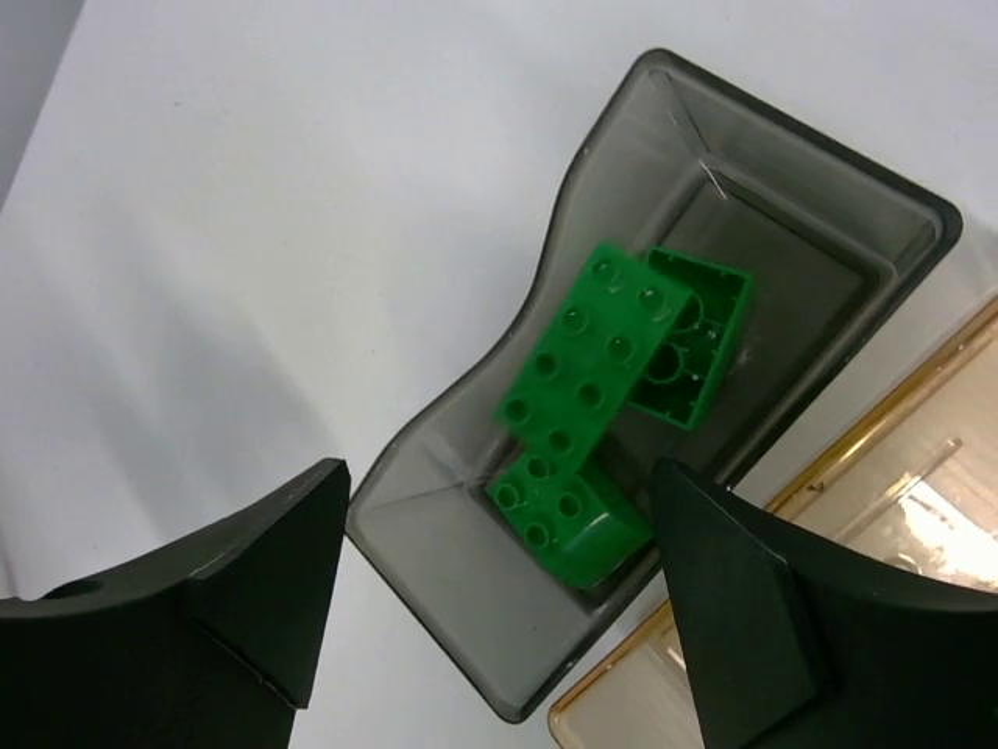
1. What's the distance from the claw tips to the dark grey plastic bin at pixel (691, 167)?
The Euclidean distance from the gripper fingertips to the dark grey plastic bin at pixel (691, 167) is 11.7 cm.
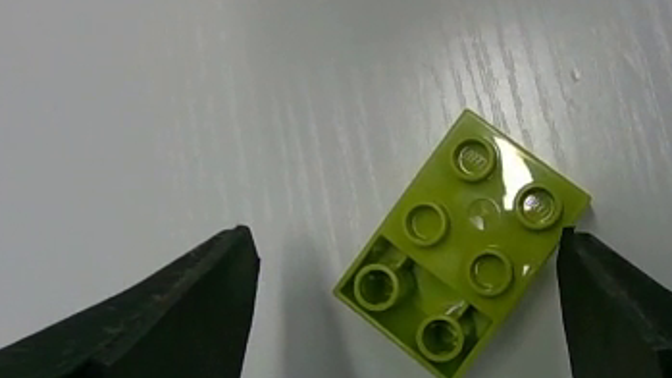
2. What's the distance from the claw tips to the lime green lego at pixel (445, 269)?
The Euclidean distance from the gripper fingertips to the lime green lego at pixel (445, 269) is 1.2 cm.
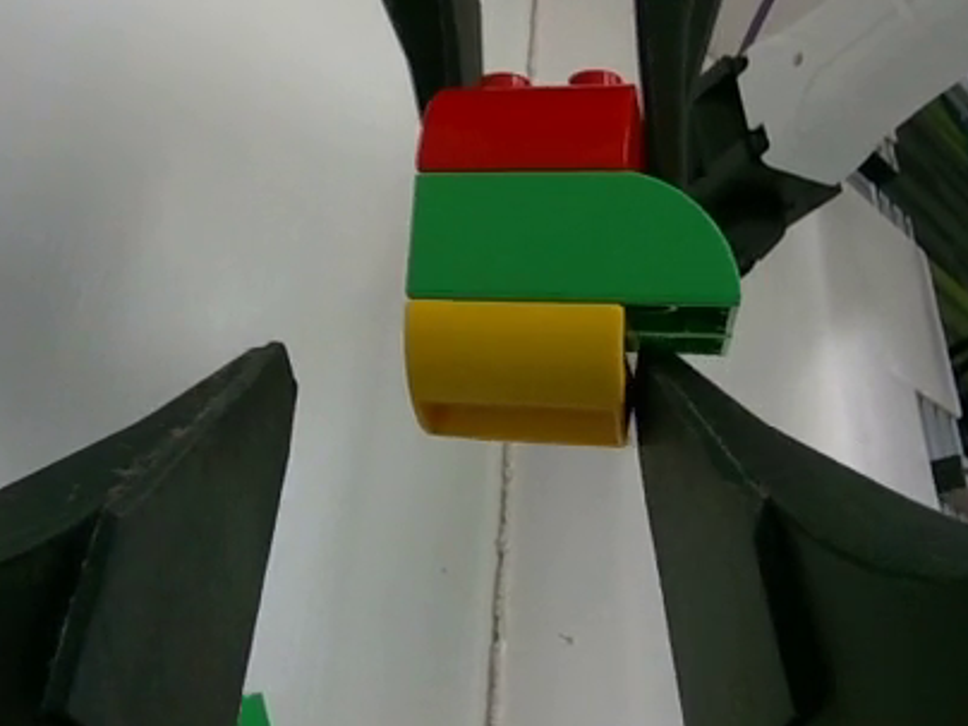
3. What's the distance from the claw tips to the lime green lego at pixel (605, 236)?
The Euclidean distance from the gripper fingertips to the lime green lego at pixel (605, 236) is 3.4 cm.
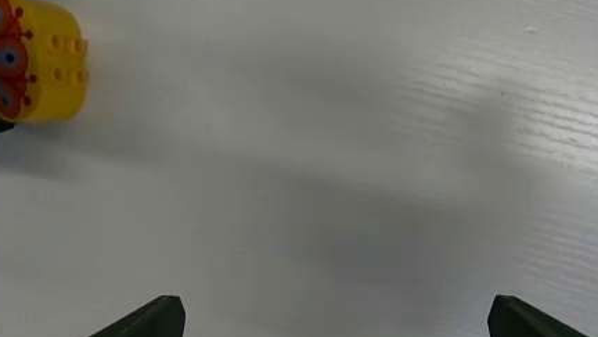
4. What's the distance from the claw tips to the yellow lego at pixel (32, 46)?
The Euclidean distance from the gripper fingertips to the yellow lego at pixel (32, 46) is 21.3 cm.
